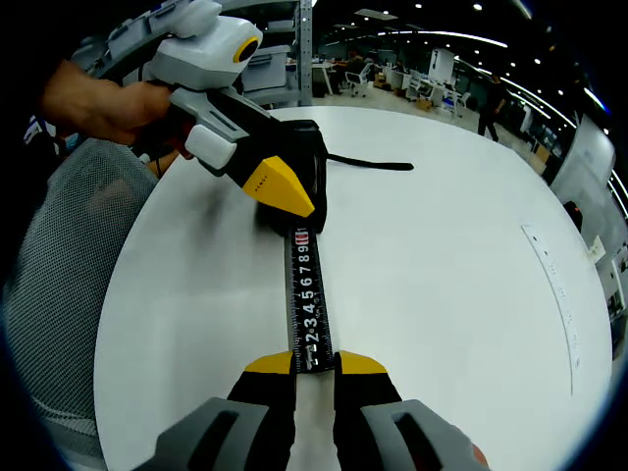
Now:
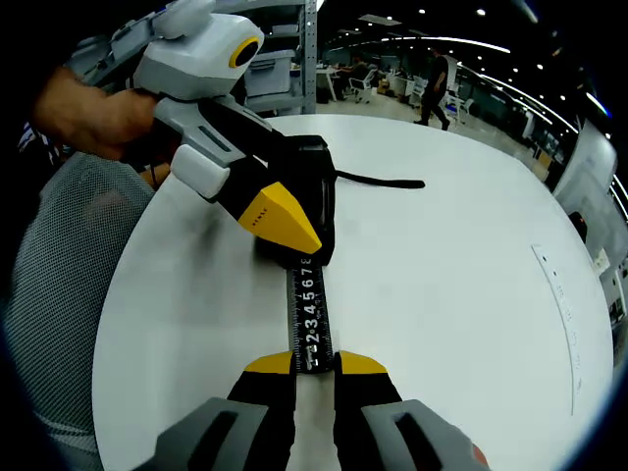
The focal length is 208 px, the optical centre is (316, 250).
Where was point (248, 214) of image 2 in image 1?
[252, 181]
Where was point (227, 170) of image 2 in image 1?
[234, 144]
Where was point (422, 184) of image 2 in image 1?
[411, 167]
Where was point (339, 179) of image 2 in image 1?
[331, 161]
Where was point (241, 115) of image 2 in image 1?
[243, 104]
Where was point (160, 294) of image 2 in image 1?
[164, 268]
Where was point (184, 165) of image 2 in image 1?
[198, 141]
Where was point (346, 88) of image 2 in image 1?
[343, 82]
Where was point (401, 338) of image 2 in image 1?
[393, 300]
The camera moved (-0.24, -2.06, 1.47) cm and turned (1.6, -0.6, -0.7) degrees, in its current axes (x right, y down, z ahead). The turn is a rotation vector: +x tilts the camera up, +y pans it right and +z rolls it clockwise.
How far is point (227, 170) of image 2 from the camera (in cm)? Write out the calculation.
Same point in image 1: (234, 144)
Lens distortion: too large to triangulate
Depth by eye ≈ 9.5 cm
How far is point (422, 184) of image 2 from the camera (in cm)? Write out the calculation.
Same point in image 1: (411, 167)
Lens distortion: too large to triangulate
Depth by eye ≈ 24.9 cm
